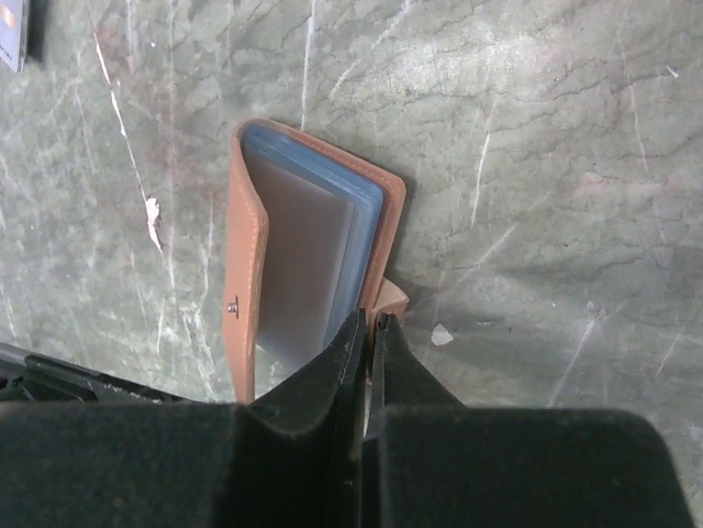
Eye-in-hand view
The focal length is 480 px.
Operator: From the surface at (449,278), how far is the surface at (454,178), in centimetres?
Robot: Roughly 3.8cm in a straight line.
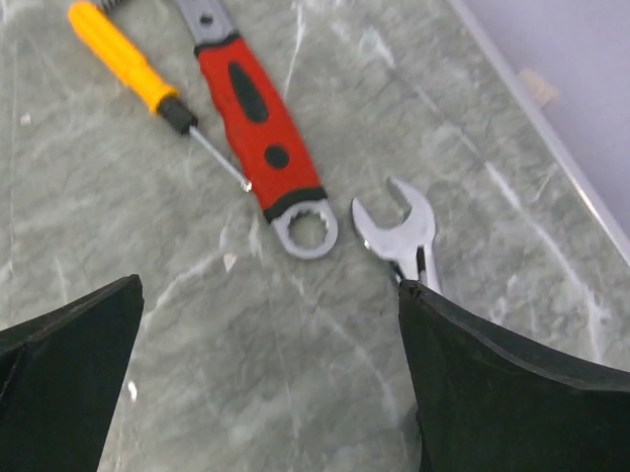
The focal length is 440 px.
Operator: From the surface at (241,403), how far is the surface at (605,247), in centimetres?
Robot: Roughly 21.5cm in a straight line.
